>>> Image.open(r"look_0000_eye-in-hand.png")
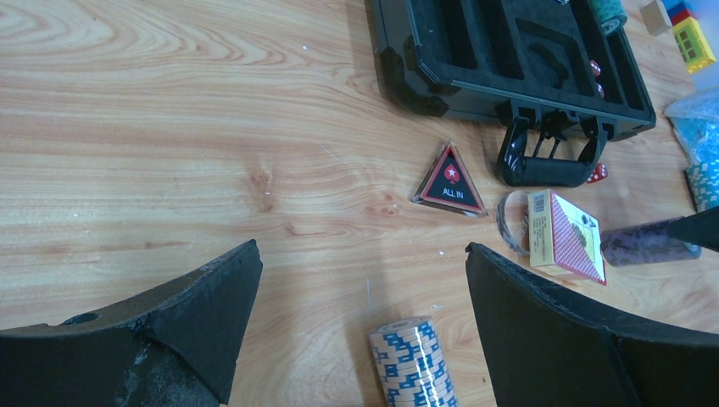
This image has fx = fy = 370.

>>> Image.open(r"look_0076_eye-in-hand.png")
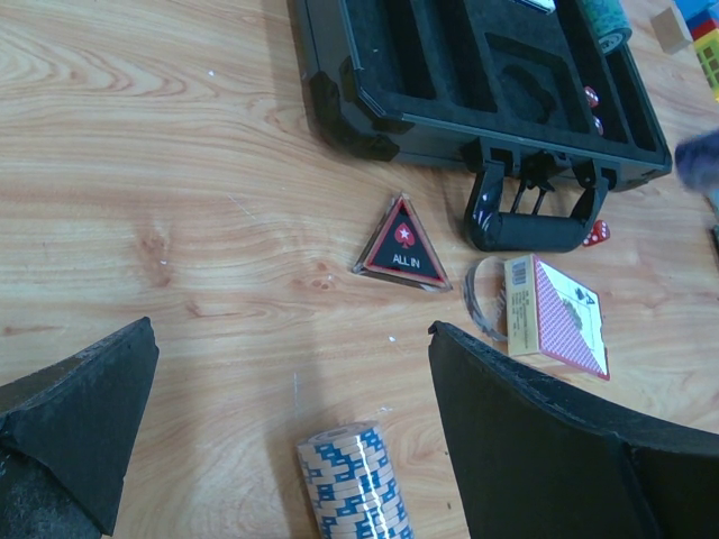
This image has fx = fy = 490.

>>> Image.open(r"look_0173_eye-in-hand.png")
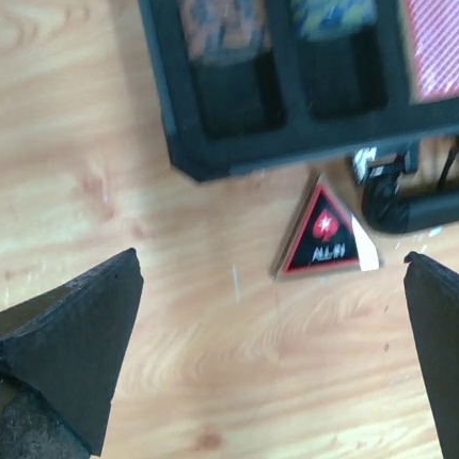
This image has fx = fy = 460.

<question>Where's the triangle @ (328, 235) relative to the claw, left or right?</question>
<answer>right</answer>
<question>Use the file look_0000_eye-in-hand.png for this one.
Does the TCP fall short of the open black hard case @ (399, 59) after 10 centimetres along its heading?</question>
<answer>yes</answer>
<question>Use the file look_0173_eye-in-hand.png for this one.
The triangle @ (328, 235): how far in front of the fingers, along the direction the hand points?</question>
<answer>around 8.3 centimetres</answer>
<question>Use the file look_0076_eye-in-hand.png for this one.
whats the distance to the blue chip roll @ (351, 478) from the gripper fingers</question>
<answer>around 8.8 centimetres</answer>
